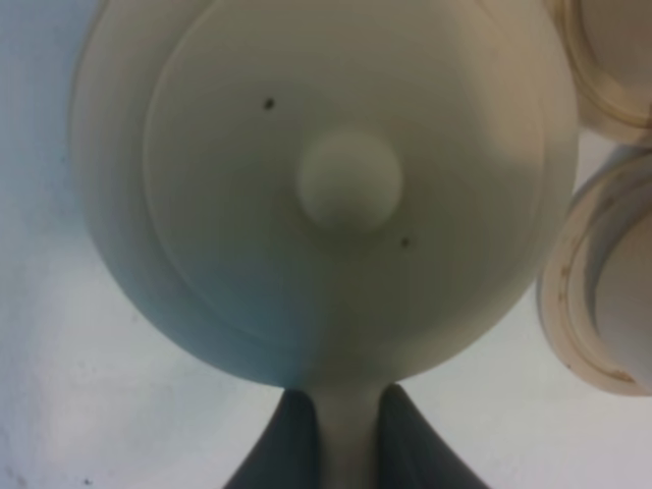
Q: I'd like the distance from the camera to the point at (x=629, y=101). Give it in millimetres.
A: 171 mm
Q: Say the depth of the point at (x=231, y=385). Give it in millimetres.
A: 170 mm
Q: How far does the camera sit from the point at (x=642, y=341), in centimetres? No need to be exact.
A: 16 cm
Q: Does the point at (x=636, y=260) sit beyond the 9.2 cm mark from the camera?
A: yes
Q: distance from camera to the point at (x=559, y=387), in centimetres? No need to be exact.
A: 19 cm
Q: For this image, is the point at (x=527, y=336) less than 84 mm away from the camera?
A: no
